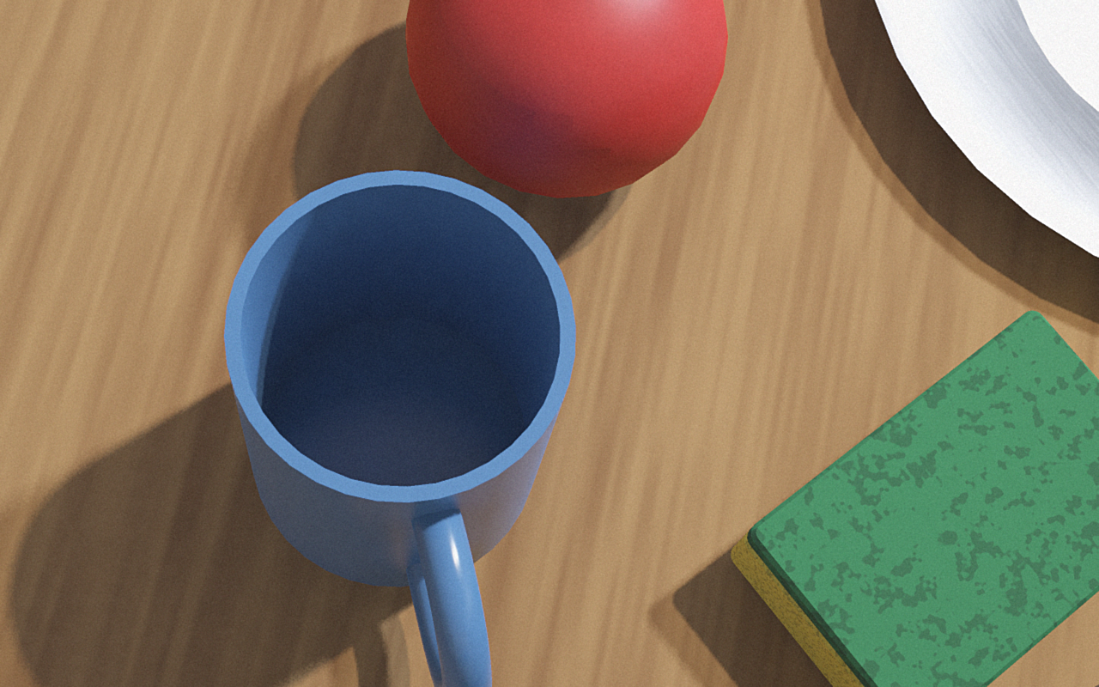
[request] Could you estimate how far the spot at pixel <453, 469> is from the camera? Answer in a sentence.
[reply] The z-distance from the camera to the spot at pixel <453, 469> is 16.3 in.
[request] Give me the range from the camera to the mug seen at <401, 387>. Answer in a sentence.
[reply] In camera coordinates, the mug seen at <401, 387> has a depth of 16.5 in.
[request] What distance separates the mug seen at <401, 387> from the spot at pixel <750, 175>? Answer in a sentence.
[reply] The mug seen at <401, 387> and the spot at pixel <750, 175> sit about 4.2 in from each other.
[request] The spot at pixel <269, 484> is how far from the spot at pixel <700, 63>? Answer in a sentence.
[reply] Measured point to point, the spot at pixel <700, 63> and the spot at pixel <269, 484> are 5.2 in apart.
[request] Is the separation between the spot at pixel <750, 175> and the camera under 10 in?
[reply] no
